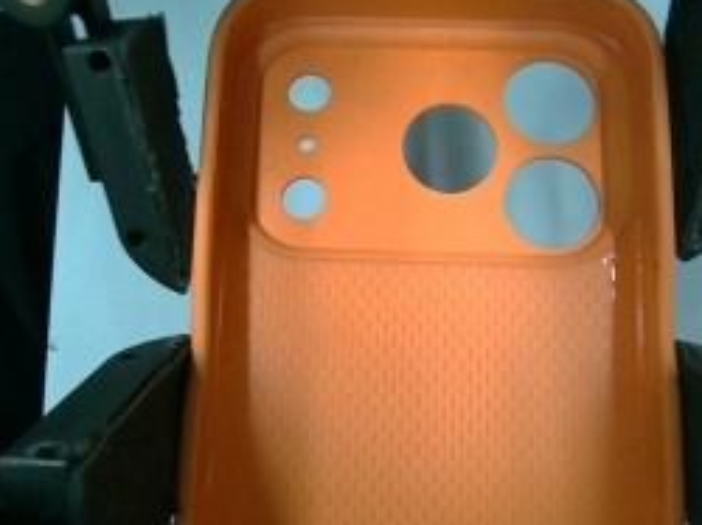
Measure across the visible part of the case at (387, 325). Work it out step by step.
Physical size ≈ 6.6 cm
Edge pixels: (192, 325), (672, 325)
Size in pixels = 672 − 192 = 480 px
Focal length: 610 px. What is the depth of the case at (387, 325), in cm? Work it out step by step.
Depth = focal length × physical size / size in pixels = 610 × 6.6 / 480 = 8.4 cm
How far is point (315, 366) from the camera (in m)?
0.091
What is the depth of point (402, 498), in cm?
8.8
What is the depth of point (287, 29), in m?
0.095
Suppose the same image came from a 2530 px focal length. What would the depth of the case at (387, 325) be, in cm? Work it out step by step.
Depth = focal length × physical size / size in pixels = 2530 × 6.6 / 480 = 34.8 cm
